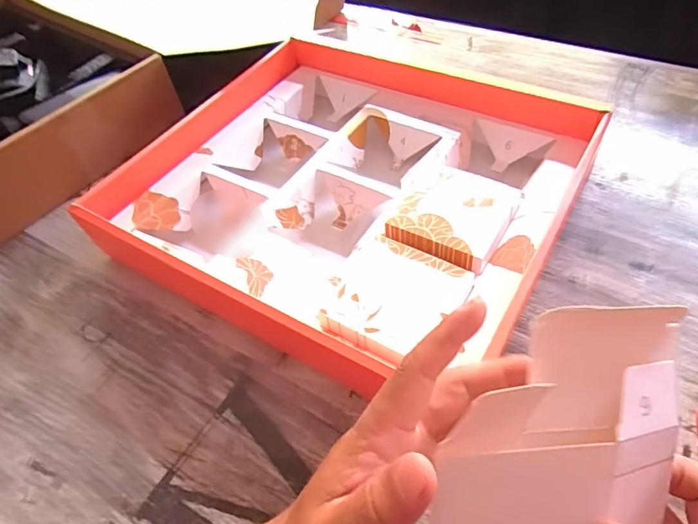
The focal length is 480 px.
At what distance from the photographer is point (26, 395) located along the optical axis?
40.9cm

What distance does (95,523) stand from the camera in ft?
1.09

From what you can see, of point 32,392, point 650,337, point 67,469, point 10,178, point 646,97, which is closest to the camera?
point 650,337

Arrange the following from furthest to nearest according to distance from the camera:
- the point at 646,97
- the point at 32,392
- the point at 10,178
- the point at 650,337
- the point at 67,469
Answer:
the point at 646,97 > the point at 10,178 > the point at 32,392 > the point at 67,469 > the point at 650,337

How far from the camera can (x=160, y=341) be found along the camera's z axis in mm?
419

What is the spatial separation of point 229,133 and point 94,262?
18.8 cm

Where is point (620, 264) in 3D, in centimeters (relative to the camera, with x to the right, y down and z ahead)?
(23.7, 0.2, 41.0)

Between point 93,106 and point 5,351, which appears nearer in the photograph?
point 5,351

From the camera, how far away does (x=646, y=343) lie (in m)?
0.22

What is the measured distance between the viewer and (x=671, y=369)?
22.7 cm

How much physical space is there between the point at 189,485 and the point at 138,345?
13.2 cm

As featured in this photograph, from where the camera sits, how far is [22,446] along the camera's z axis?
0.38 meters

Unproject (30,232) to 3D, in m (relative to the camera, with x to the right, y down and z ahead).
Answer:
(-0.331, -0.030, 0.521)

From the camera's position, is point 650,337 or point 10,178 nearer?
point 650,337

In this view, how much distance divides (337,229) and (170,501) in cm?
25.4

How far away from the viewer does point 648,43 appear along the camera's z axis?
1.39m

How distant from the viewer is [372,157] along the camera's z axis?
20.65 inches

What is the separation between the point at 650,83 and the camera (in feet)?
1.84

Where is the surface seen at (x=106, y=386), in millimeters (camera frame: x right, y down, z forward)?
(-194, 100, 399)

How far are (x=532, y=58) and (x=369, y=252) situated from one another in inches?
15.89

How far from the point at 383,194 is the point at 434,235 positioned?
0.278 ft

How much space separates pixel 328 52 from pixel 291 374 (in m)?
0.40

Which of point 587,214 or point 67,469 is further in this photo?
point 587,214
